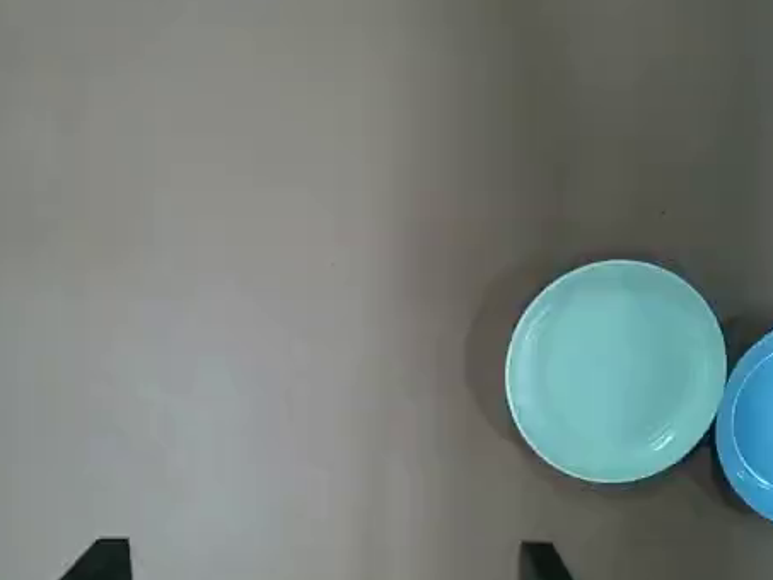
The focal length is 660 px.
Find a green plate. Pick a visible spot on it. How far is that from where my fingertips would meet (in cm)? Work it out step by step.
Where the fingertips would meet: pixel (329, 551), depth: about 15.6 cm
Green plate: pixel (618, 352), depth: about 59.4 cm
Ahead = object depth - fingertip depth = 59.4 - 15.6 = 43.8 cm
Right of the fingertips: about 23.6 cm
Down from the fingertips: about -3.7 cm
Distance = sqrt(ahead^2 + right^2 + down^2) = sqrt(43.8^2 + 23.6^2 + (-3.7)^2) = 49.9 cm
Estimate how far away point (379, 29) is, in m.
0.57
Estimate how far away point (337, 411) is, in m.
0.60
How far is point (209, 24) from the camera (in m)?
0.56
